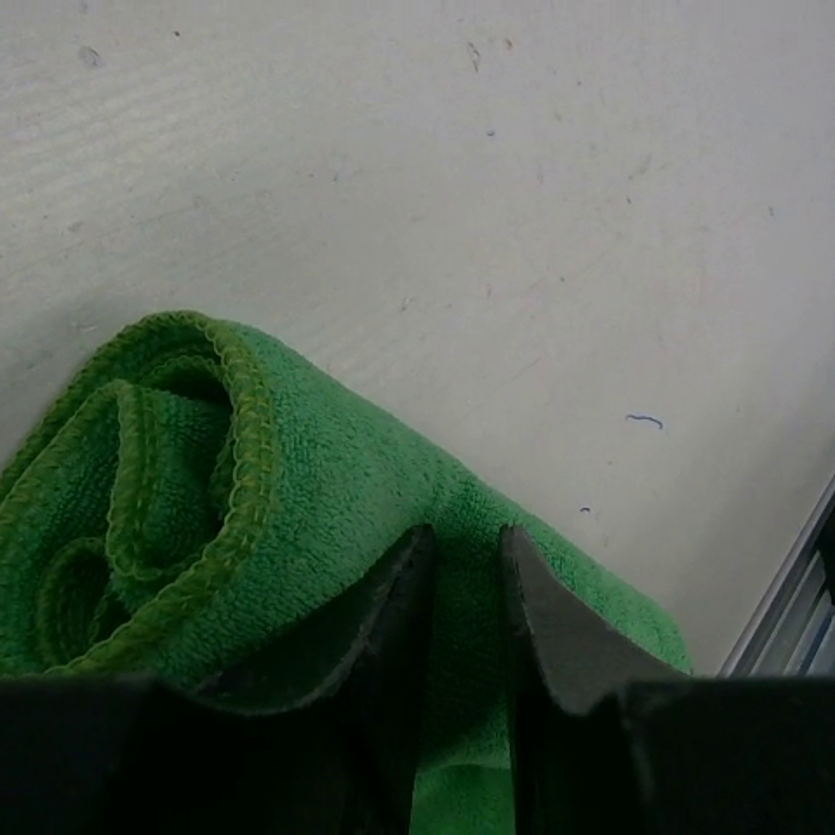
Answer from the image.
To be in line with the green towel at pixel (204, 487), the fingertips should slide 1.7 inches to the left.
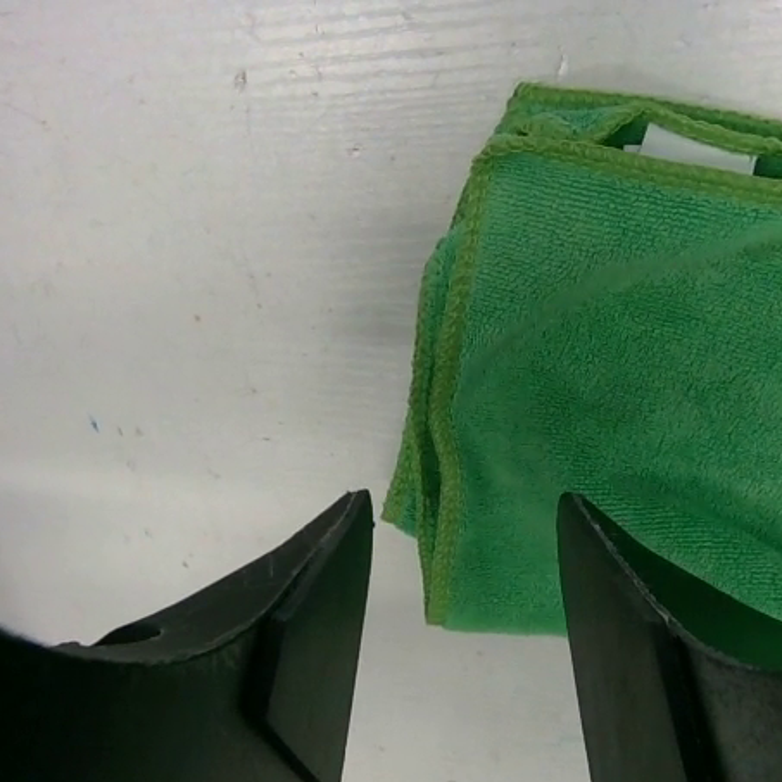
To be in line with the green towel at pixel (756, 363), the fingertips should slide 2.9 inches to the right.
